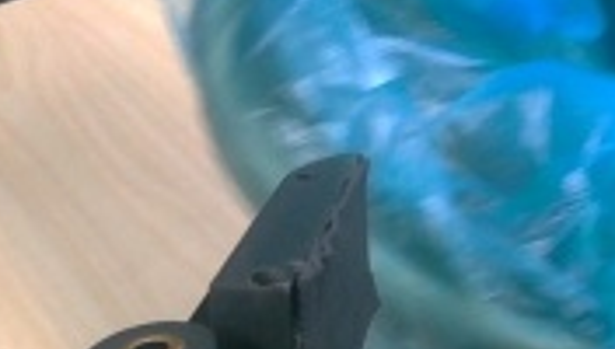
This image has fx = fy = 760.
[INFO] nearer the camera, the point at [99, 315] or the point at [613, 36]: the point at [613, 36]
[INFO] nearer the camera, the point at [120, 340] or the point at [15, 277]: the point at [120, 340]
[INFO] camera depth of the point at [179, 298]: 0.370 m
